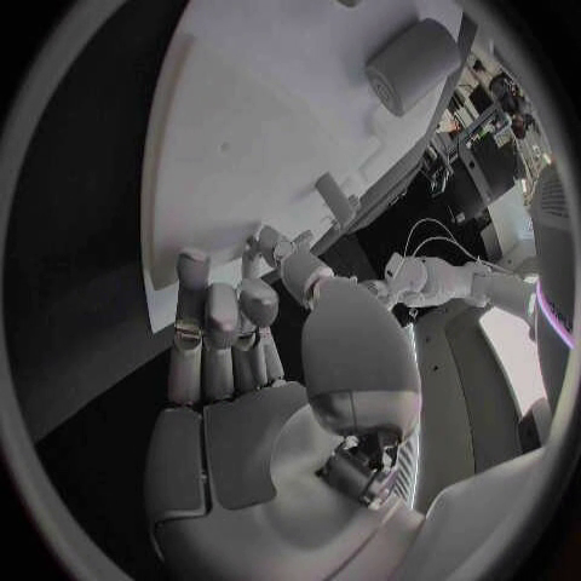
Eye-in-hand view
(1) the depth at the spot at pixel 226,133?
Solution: 46 mm
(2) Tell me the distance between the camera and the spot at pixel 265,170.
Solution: 76 mm
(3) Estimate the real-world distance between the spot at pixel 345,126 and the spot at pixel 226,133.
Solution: 88 mm
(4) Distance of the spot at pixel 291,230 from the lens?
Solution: 204 mm
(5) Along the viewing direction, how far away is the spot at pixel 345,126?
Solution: 87 mm
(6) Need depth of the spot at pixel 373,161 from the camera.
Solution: 178 mm
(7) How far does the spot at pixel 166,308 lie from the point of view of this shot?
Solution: 141 mm
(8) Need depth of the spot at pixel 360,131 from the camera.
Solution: 102 mm
